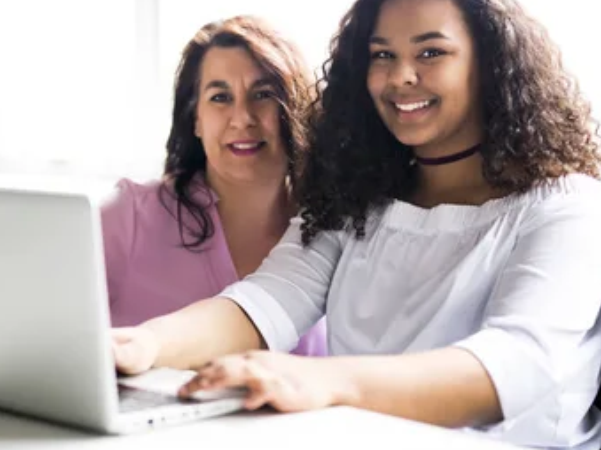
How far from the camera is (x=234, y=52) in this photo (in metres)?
2.41

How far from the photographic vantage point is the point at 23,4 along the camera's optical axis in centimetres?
450

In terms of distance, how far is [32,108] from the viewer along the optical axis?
4500mm

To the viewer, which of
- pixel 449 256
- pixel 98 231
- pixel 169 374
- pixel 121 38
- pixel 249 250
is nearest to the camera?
pixel 98 231

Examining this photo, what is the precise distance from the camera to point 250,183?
2.43m

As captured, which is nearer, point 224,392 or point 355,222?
point 224,392

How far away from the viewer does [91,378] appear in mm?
1299

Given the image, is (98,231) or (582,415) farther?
(582,415)

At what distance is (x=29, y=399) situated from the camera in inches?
54.8

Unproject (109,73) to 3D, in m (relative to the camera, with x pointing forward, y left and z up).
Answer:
(4.16, 0.65, 0.51)

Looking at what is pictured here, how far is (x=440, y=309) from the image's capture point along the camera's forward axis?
187 centimetres

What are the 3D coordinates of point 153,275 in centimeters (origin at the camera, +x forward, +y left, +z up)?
(244, 29, -10)

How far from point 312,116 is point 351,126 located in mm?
123

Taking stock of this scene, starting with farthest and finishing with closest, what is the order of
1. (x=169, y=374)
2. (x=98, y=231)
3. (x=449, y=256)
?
1. (x=449, y=256)
2. (x=169, y=374)
3. (x=98, y=231)

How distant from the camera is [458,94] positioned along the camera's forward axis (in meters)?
1.96

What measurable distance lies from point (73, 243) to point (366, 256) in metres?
0.83

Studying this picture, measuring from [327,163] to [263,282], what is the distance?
0.78 feet

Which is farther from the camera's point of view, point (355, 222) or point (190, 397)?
point (355, 222)

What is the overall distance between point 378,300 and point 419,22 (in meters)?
0.45

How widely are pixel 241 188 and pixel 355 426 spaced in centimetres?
114

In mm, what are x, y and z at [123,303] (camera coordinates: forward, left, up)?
(2465, 353, -157)

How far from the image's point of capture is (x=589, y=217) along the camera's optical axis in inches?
71.6

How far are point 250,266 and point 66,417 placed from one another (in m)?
1.07
